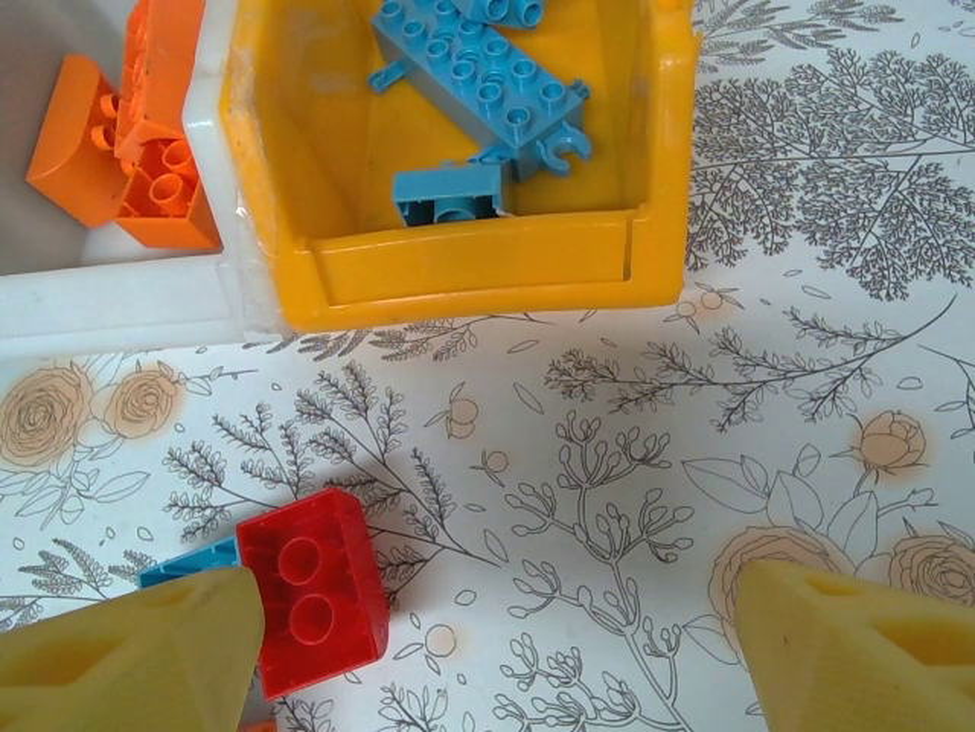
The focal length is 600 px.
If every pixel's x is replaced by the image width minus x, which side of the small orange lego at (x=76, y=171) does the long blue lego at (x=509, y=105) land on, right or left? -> Left.
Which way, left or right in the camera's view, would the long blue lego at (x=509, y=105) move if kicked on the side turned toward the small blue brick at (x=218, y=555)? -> Right.
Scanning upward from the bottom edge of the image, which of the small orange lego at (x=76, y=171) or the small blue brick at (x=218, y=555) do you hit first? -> The small blue brick.
